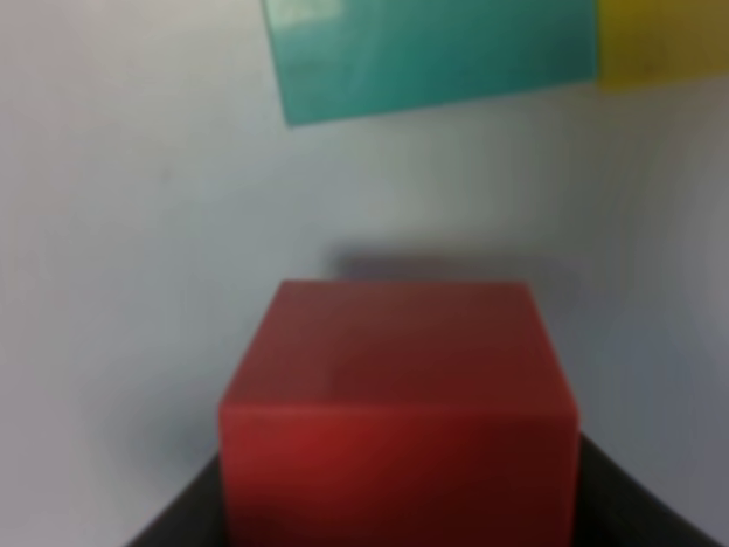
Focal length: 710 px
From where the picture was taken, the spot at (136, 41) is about 4.9 inches away.
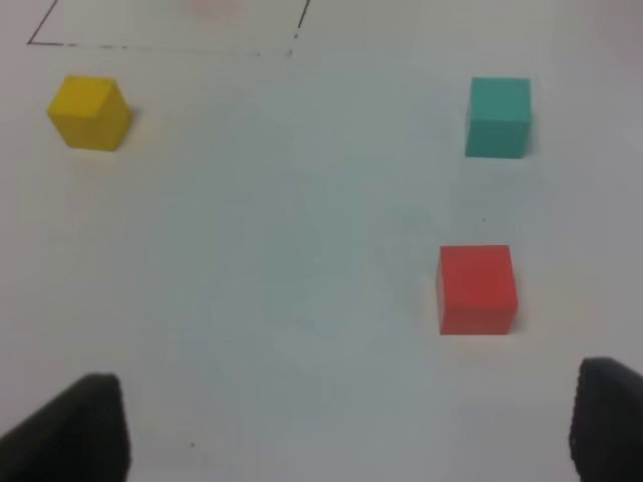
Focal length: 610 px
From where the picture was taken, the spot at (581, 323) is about 15.0 inches away.
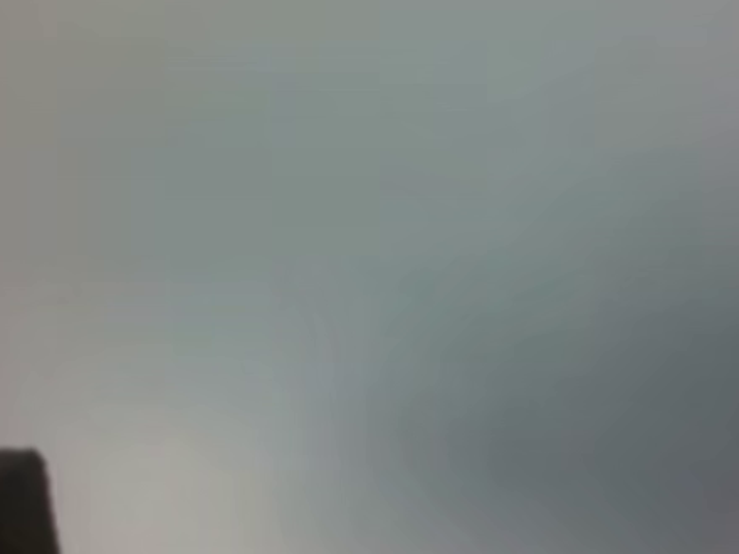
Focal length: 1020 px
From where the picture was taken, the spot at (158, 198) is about 13.5 inches away.
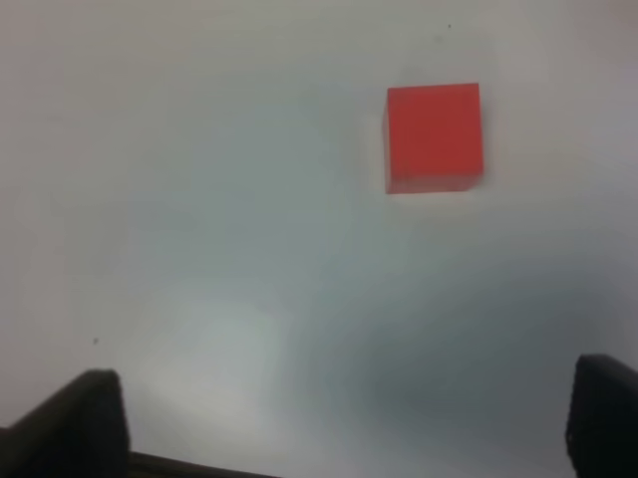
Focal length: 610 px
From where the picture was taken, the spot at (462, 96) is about 10.6 inches away.
